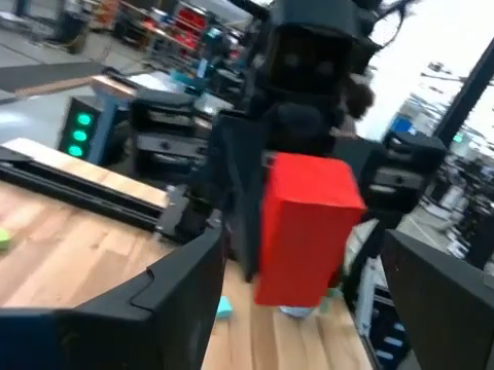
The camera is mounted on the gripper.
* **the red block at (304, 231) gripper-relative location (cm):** left: 0.2, up: 0.1 and forward: 0.7
